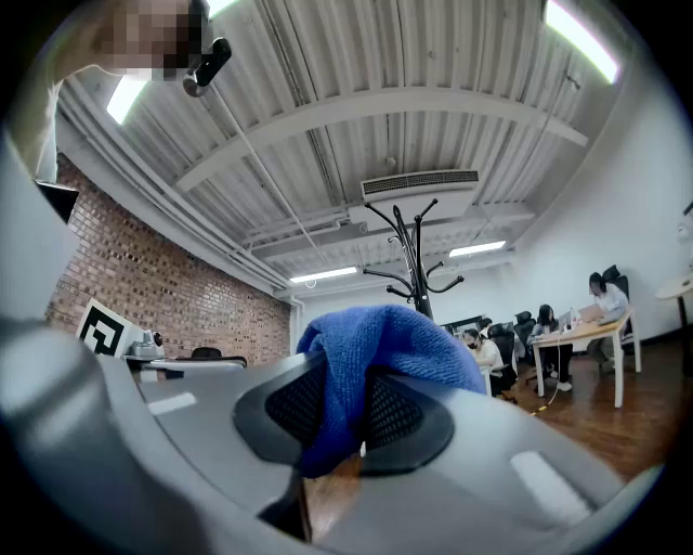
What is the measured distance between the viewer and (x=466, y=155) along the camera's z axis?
56.12 inches

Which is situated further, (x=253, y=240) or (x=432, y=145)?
(x=253, y=240)

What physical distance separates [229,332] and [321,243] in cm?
200.3

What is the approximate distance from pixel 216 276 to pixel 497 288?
5.856 meters

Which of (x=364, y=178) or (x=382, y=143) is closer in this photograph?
(x=382, y=143)

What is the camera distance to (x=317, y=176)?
1.681 m

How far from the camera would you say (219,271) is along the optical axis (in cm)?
215.6

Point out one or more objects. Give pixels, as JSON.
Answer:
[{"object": "cloth", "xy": [374, 351]}]

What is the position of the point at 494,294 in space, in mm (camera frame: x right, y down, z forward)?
(3581, 541, 3223)

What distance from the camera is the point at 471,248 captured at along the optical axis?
2.322 meters

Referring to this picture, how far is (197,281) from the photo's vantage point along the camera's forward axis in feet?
5.719

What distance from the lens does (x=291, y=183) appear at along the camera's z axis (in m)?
1.726

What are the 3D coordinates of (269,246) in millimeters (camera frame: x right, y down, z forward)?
(-1352, -437, 2594)

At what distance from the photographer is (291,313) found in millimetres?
3998

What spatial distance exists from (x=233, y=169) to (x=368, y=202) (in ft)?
5.197

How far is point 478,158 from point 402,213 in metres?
1.217

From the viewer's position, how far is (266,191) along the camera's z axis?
1.767 m

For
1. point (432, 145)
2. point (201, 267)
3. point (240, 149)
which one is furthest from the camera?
point (201, 267)
